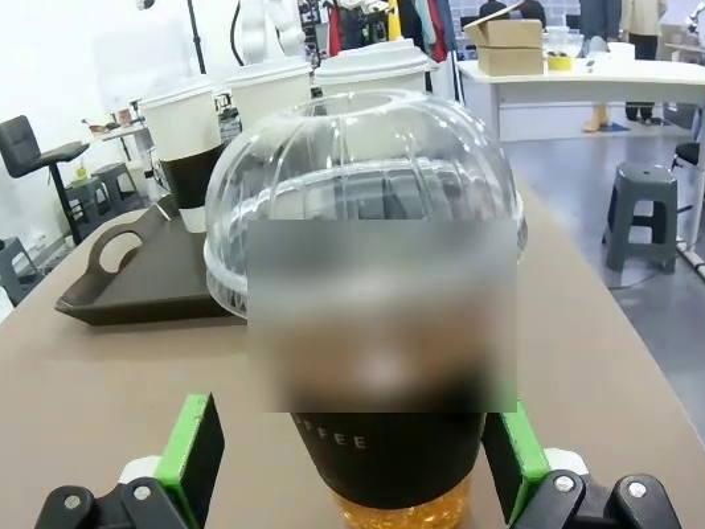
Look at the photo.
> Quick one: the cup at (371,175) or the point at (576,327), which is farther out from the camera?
The point at (576,327).
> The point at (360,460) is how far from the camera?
137 mm.
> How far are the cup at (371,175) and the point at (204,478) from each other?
87 mm.
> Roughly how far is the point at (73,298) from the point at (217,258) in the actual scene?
368 mm.
